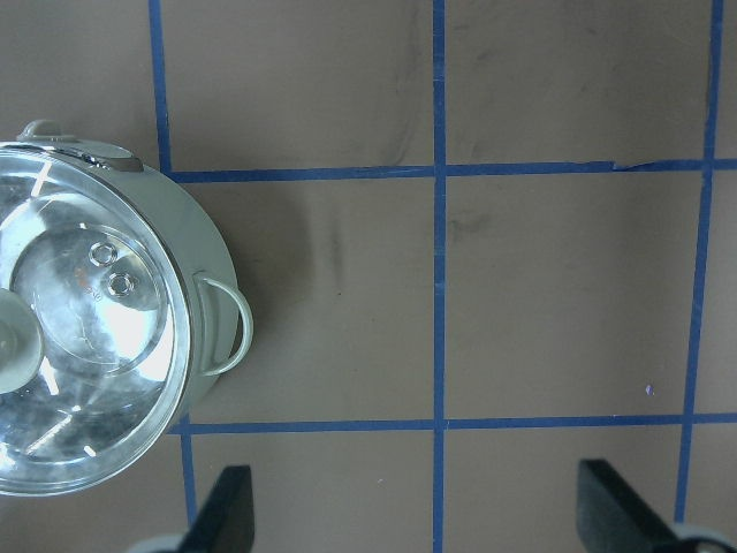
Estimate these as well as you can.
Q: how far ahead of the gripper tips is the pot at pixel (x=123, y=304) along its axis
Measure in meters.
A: Roughly 0.28m.
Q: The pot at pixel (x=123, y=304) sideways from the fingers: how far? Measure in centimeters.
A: That's 21cm to the left.
